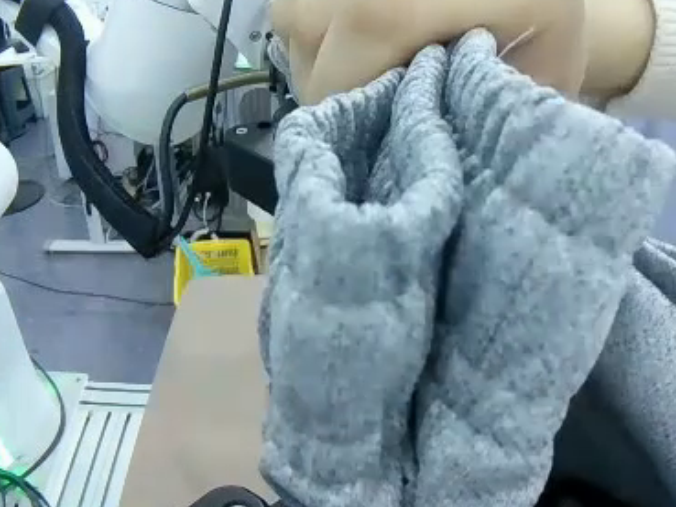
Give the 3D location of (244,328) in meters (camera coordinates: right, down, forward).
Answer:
(-0.115, 0.092, 0.807)

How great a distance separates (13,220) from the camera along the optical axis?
2.79 m

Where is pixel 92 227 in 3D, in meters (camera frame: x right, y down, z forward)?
(-0.975, -0.094, 2.513)

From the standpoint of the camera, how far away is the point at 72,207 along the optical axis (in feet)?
9.45

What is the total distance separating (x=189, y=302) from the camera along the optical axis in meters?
0.85

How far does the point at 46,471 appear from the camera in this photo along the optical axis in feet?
2.53

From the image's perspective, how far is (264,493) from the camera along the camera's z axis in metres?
0.60

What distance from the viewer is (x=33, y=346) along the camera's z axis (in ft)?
6.81

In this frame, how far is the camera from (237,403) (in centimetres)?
70.0

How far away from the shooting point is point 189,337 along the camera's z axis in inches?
31.23

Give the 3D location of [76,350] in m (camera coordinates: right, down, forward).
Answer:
(-0.869, 0.321, 2.069)

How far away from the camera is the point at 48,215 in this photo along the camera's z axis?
9.274ft

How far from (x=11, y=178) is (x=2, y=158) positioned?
29 mm
